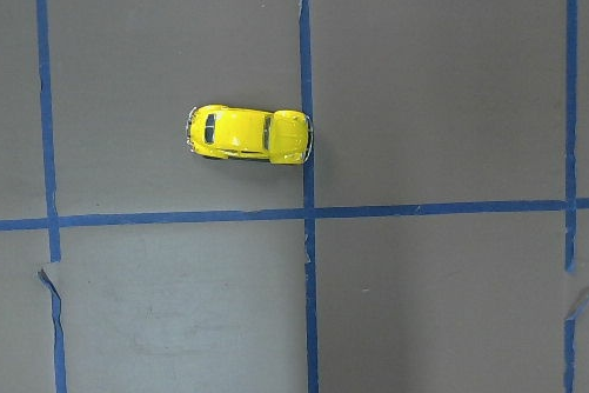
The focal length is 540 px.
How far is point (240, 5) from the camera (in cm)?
49.4
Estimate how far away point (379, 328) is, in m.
0.51
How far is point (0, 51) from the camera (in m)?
0.50
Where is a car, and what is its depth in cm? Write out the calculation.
Location: (251, 135)
Edges: (187, 130), (311, 139)
Size in pixels = √((311 - 187)² + (139 - 130)²) = 124 px
True size ≈ 11.1 cm
Distance from the camera = focal length × true size / size in pixels = 540 × 11.1 / 124 = 48.3 cm
